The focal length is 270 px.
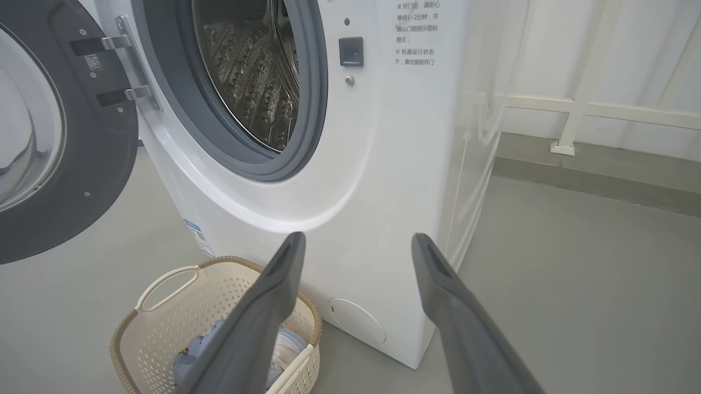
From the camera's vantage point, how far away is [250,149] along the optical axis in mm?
432

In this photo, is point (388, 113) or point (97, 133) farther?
point (97, 133)

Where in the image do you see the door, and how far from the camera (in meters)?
[81,164], 0.387 meters

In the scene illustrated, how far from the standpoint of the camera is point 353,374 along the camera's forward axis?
0.431 metres

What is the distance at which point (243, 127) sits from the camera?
18.37 inches

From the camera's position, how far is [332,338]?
48.0 cm

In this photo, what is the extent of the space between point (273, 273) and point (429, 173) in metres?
0.168

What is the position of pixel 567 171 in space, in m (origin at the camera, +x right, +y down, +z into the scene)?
(0.642, -0.072, 0.781)

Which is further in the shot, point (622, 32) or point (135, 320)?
point (622, 32)

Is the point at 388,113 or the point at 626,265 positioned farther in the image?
the point at 626,265

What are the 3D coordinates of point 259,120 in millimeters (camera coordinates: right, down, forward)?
(-169, -142, 507)

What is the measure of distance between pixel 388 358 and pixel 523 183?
69.1 cm

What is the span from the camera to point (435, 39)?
16.7cm

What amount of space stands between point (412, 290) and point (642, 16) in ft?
3.062

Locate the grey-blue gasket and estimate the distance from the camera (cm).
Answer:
(306, 137), 29.1 cm

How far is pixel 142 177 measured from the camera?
1.066 m

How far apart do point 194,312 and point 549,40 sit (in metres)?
1.105

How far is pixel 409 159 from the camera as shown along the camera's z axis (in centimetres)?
22.1

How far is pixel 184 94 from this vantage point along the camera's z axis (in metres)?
0.411
